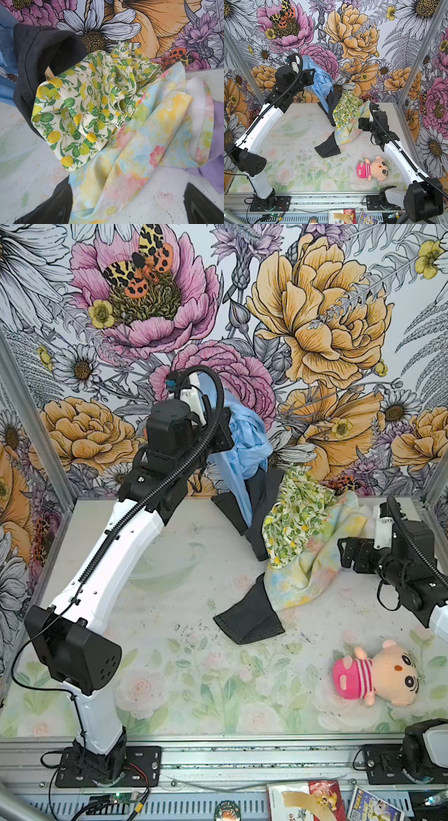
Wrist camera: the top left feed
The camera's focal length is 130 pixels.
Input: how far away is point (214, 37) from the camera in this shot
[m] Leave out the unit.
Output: 0.338
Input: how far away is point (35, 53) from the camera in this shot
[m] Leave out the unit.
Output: 0.221
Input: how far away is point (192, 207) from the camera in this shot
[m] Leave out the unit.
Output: 0.071
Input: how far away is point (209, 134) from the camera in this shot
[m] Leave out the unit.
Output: 0.205
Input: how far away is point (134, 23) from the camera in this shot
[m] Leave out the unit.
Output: 0.362
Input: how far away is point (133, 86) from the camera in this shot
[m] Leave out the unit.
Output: 0.291
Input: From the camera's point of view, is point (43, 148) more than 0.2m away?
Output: yep
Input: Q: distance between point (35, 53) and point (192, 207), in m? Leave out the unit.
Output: 0.268
